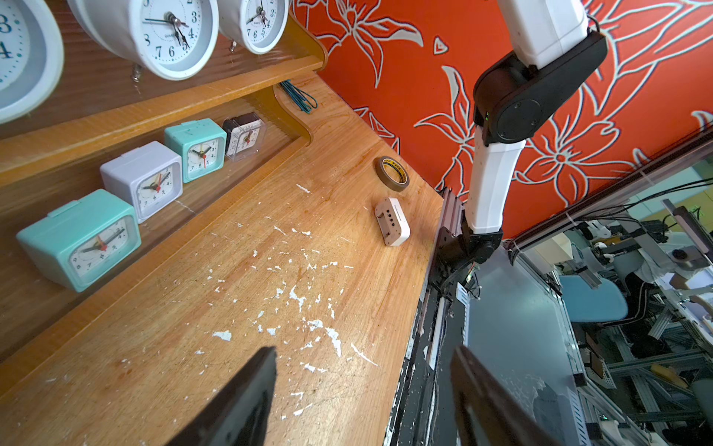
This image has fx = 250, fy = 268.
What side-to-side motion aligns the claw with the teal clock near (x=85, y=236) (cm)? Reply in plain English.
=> The lateral shift required before the jaws line up with the teal clock near (x=85, y=236) is 21.2 centimetres left.
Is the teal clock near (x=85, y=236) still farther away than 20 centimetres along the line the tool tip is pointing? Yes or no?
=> no
